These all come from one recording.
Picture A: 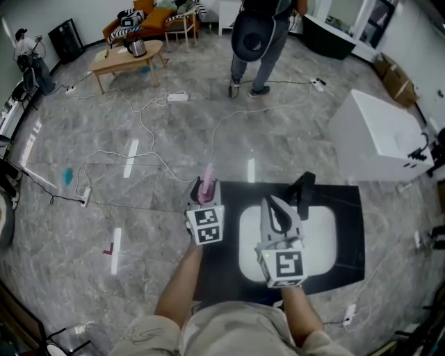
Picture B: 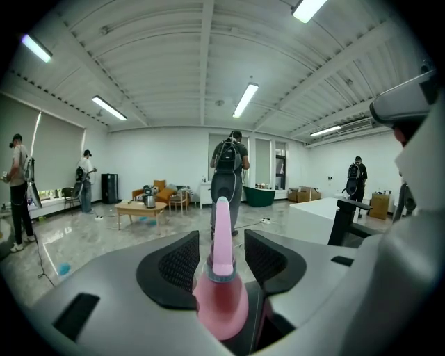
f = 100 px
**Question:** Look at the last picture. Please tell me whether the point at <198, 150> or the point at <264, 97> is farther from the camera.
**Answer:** The point at <198, 150>, it's more distant.

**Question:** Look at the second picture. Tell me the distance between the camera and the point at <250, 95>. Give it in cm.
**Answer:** Approximately 165 cm.

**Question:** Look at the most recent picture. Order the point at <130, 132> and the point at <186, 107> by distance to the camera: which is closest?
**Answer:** Looks like the point at <186, 107>.

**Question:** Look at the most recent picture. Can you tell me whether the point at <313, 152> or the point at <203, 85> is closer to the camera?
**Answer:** That would be the point at <203, 85>.

